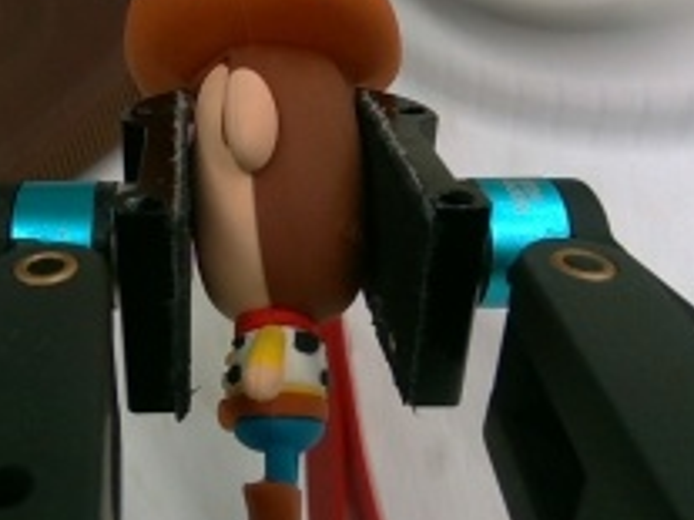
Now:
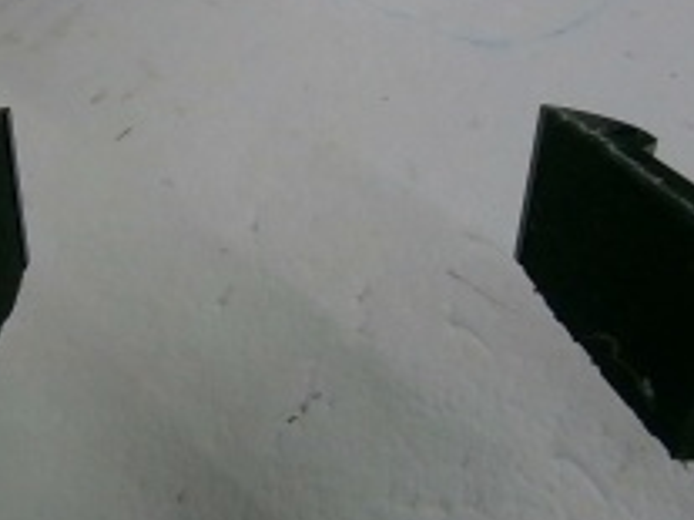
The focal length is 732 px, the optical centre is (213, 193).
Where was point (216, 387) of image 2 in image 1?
out of view
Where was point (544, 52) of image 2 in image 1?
out of view
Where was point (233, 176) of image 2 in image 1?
out of view
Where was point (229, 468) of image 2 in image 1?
out of view
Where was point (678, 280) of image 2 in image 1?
on the gripper
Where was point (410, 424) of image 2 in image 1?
out of view
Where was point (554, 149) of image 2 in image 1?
on the gripper
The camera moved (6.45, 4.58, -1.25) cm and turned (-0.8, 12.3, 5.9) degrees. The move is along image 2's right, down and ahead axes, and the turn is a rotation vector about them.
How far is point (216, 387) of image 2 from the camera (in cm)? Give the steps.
Match in image 1: out of view, so can't triangulate
Depth by eye ~ 14.2 cm
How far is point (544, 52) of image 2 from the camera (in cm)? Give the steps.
Match in image 1: out of view, so can't triangulate
Depth by eye ~ 18.7 cm
